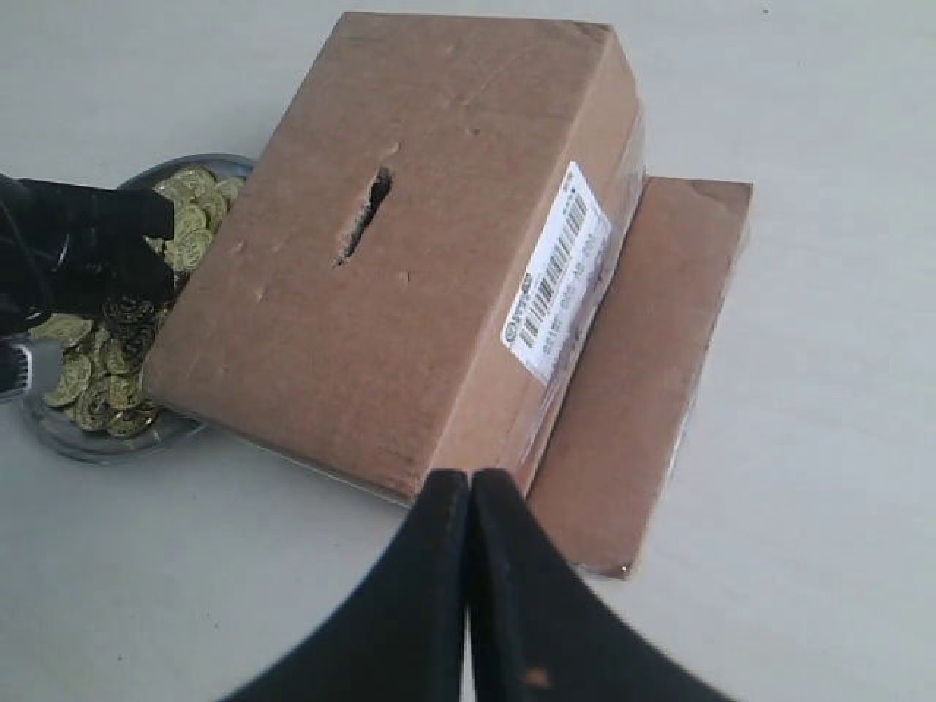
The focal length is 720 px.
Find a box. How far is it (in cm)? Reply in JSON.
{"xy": [382, 321], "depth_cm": 25.5}
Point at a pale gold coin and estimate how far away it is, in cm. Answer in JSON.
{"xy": [76, 372], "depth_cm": 42.9}
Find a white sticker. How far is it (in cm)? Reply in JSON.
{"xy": [563, 263], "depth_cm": 27.6}
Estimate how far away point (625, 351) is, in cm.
33.1
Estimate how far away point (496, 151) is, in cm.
27.1
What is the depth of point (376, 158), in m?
0.290
